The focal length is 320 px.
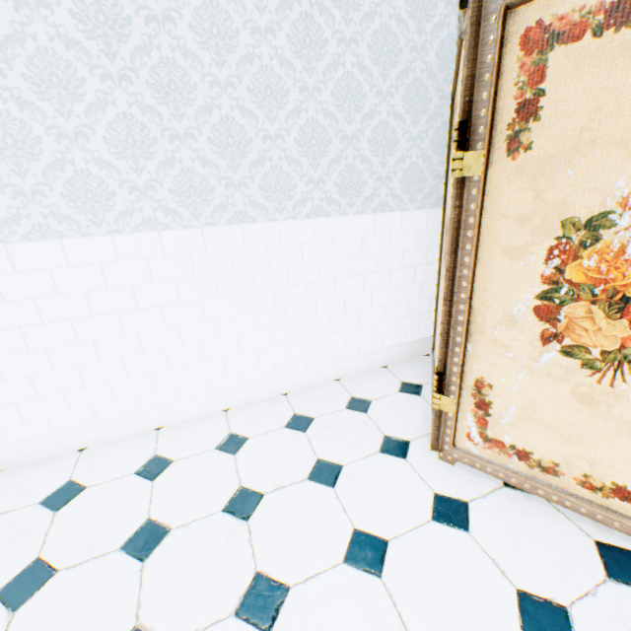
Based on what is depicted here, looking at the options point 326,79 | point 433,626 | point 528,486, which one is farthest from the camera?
point 326,79

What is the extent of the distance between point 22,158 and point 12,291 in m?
0.61

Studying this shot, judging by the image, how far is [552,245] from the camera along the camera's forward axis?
1068 millimetres

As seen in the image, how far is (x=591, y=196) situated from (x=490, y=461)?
3.77 ft

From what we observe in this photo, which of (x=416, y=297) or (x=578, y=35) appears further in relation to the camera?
(x=416, y=297)

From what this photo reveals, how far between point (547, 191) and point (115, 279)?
1.93 metres

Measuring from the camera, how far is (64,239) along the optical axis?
5.02 ft

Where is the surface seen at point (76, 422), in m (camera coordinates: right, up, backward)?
(-1.37, -0.61, -1.81)

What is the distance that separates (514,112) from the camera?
1022 millimetres

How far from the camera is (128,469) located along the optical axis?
1.69m

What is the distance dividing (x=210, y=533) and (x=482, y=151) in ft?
5.98

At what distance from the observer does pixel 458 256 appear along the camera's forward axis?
125cm

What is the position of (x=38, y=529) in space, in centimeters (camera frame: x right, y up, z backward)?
(-123, -95, -140)

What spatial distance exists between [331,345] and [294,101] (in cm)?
151

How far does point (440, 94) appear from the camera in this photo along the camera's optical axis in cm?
199

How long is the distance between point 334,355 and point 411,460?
35.6 inches

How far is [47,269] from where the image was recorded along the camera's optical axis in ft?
5.06

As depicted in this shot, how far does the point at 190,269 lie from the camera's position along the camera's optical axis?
1780 millimetres

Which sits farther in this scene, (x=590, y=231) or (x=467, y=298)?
(x=467, y=298)

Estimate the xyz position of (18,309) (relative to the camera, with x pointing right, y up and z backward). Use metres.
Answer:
(-1.46, 0.03, -1.55)

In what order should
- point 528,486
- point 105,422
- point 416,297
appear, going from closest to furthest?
point 528,486
point 105,422
point 416,297

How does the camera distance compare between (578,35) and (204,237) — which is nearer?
(578,35)

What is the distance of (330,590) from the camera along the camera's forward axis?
1.12m
